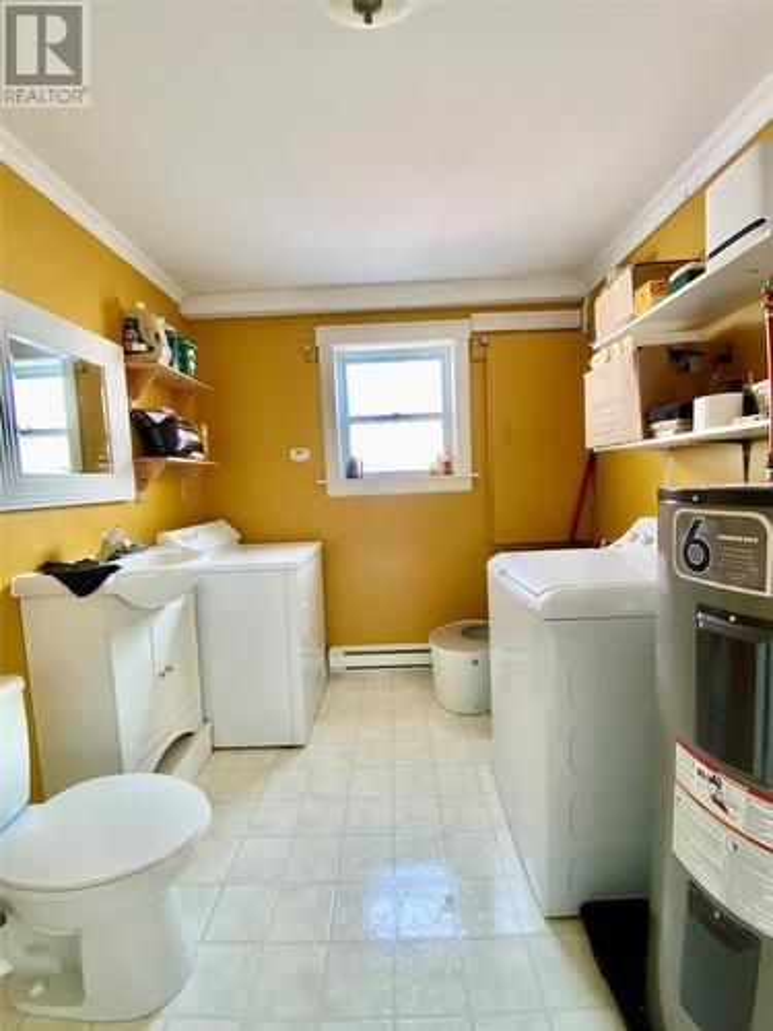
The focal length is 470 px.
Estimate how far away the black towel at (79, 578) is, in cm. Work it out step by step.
Opposite edges: (38, 569), (119, 569)
True span ≈ 24.8 cm
Apparent span = 119 − 38 = 81 px
Distance from the camera = focal length × true span ÷ apparent span = 470 × 24.8 ÷ 81 = 143.9 cm
